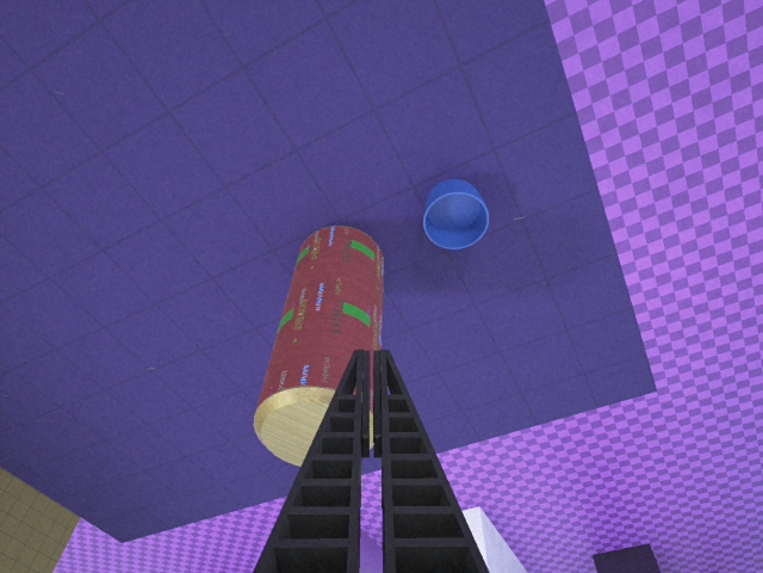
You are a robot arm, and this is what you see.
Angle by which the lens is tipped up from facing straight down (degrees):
37
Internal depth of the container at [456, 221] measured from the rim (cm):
1.6
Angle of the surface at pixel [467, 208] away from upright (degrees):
90
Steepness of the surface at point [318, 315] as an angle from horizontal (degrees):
90
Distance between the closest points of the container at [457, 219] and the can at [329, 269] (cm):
3.3
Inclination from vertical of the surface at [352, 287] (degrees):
0
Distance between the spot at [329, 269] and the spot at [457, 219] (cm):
8.3
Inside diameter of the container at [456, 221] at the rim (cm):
3.4
